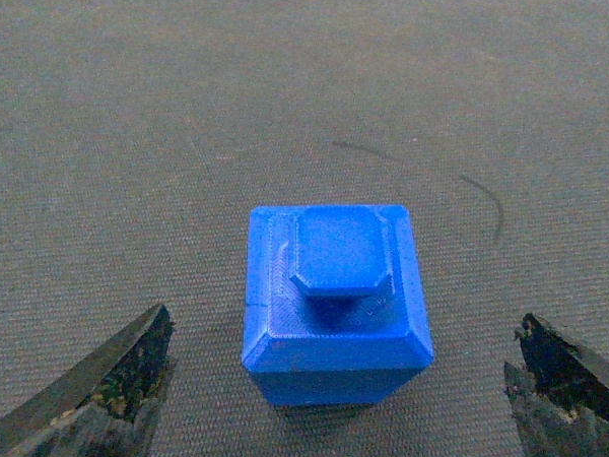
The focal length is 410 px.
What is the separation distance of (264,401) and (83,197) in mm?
139

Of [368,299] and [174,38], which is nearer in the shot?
[368,299]

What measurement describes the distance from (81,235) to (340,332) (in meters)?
0.158

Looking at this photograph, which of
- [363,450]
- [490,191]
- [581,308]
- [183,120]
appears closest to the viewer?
[363,450]

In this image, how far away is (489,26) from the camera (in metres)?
0.309

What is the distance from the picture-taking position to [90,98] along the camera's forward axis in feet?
0.843

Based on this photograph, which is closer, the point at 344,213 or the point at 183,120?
the point at 344,213

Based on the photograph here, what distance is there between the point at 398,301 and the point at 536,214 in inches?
5.84

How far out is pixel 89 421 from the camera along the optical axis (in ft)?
0.219

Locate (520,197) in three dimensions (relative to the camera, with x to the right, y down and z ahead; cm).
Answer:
(11.3, -1.6, 21.2)

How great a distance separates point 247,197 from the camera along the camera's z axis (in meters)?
0.213

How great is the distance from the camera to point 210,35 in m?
0.297

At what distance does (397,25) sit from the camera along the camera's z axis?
308mm

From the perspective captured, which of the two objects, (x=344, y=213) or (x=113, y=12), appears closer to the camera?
(x=344, y=213)

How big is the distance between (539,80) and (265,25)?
196 mm

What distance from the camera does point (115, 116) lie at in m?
0.248

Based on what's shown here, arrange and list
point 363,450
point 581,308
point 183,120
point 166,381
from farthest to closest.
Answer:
point 183,120
point 581,308
point 363,450
point 166,381

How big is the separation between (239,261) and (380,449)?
0.320ft

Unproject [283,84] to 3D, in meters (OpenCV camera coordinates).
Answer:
(-0.013, -0.092, 0.265)

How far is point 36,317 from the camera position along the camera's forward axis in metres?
0.176

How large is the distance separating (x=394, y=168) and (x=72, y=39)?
246mm

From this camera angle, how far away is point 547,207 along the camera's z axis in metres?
0.209

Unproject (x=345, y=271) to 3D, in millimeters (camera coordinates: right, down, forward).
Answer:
(9, 9, 88)
